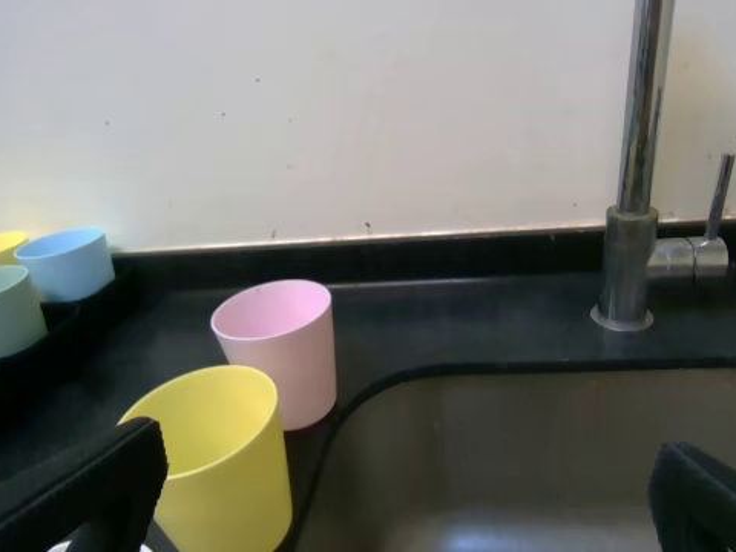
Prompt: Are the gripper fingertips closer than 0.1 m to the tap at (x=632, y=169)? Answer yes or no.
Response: No

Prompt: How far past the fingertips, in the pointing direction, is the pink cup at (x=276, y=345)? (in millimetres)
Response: 168 mm

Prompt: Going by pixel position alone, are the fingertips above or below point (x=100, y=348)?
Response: Below

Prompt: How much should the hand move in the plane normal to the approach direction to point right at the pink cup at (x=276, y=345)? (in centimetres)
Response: Left 7.9 cm, then down 9.5 cm

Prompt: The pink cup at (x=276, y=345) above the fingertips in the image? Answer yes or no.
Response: Yes

